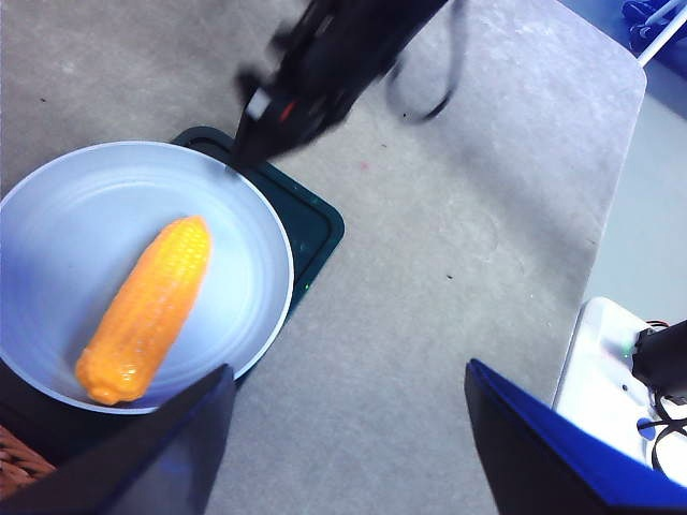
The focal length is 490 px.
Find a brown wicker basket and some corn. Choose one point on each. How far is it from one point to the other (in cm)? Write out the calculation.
Brown wicker basket: at (23, 466), depth ~ 24.3 cm
Corn: at (140, 327), depth ~ 30.2 cm
Gap across the image ~ 6.9 cm
Depth gap = 30.2 - 24.3 = 5.9 cm
Straight-line distance = sqrt(gap across the image**2 + depth gap**2) = sqrt(6.9**2 + 5.9**2) = 9.1 cm
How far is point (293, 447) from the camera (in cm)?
34.7
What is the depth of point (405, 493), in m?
0.356
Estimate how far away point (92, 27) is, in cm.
46.0
